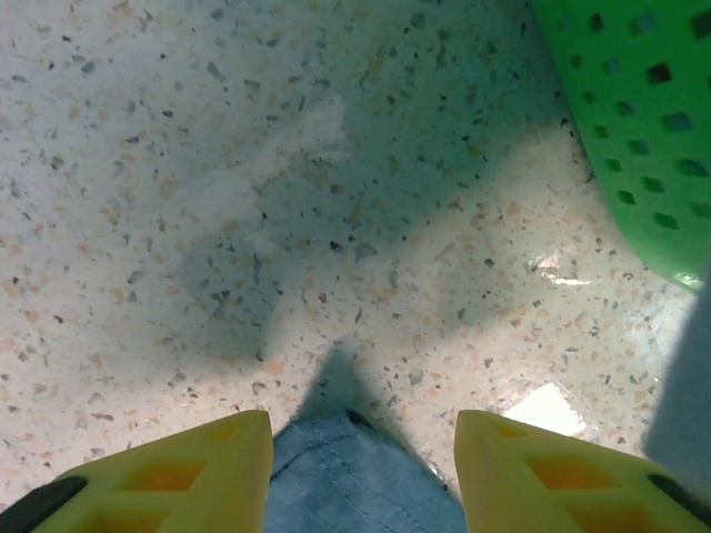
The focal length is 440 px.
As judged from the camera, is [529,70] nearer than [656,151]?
No

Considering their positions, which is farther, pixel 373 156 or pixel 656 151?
pixel 373 156

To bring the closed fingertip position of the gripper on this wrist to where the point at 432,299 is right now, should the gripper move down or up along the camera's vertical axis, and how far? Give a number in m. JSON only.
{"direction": "up", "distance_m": 0.027}

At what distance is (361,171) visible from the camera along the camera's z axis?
104mm

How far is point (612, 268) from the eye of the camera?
0.113 meters

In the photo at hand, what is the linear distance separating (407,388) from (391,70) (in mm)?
78

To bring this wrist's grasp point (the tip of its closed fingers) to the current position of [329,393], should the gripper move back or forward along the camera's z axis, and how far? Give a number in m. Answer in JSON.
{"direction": "forward", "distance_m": 0.018}

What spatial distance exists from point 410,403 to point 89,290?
84mm

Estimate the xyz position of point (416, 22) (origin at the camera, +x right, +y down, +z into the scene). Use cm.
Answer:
(1.4, -5.7, 10.0)

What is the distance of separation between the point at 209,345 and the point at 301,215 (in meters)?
0.039

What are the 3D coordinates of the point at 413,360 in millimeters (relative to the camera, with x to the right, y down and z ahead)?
(15, 23, 112)

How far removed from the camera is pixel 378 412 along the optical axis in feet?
0.371

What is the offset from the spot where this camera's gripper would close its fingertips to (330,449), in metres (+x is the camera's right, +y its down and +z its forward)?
(-0.008, 0.011, 0.019)

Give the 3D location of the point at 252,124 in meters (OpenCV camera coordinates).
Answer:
(-0.024, -0.034, 0.100)

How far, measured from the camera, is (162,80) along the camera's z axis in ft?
0.317

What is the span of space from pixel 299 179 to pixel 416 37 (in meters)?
0.043

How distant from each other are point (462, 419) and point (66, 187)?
0.331ft

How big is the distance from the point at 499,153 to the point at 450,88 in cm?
2.0

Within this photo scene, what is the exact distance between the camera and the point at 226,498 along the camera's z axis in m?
0.065

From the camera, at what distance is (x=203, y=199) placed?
0.332 ft

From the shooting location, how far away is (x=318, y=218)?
4.10 inches

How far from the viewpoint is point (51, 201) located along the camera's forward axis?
9.8cm

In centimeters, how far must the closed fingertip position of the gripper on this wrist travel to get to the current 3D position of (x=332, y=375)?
2.1

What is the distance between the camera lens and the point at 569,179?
108mm
